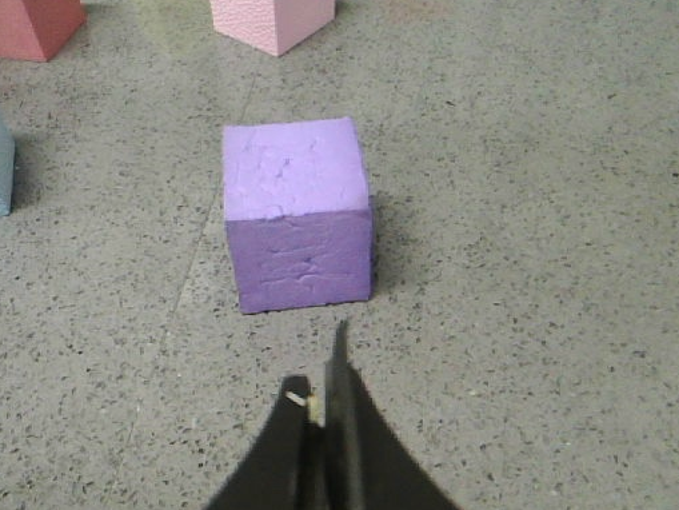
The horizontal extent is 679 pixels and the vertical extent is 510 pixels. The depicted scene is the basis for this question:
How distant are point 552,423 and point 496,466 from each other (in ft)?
0.096

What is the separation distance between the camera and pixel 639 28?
0.446 meters

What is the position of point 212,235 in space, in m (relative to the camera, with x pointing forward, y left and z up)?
(0.327, 0.064, 0.010)

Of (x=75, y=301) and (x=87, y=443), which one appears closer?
(x=87, y=443)

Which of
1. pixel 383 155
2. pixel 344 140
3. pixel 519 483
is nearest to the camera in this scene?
pixel 519 483

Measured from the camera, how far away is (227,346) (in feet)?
0.927

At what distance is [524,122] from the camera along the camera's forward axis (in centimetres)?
38.2

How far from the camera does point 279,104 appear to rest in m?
0.400

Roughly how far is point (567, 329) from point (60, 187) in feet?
0.876

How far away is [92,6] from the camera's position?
19.28 inches

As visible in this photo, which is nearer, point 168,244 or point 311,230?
point 311,230

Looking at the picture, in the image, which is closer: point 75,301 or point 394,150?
point 75,301

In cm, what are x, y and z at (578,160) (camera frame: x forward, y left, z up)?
(35.8, -12.7, 5.0)

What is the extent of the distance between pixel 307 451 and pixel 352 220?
0.173 meters

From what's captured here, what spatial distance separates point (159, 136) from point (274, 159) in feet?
0.447

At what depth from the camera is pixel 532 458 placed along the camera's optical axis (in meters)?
0.248

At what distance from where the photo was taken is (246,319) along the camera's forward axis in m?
0.291

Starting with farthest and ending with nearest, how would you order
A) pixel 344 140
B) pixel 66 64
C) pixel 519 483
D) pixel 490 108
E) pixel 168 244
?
pixel 66 64
pixel 490 108
pixel 168 244
pixel 344 140
pixel 519 483

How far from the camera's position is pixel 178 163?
36.5 centimetres

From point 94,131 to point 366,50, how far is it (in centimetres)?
18.4

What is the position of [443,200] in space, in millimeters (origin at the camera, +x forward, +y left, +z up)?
(340, -53, 28)

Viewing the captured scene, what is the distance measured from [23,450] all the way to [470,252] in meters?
0.209

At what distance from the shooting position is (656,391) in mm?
265
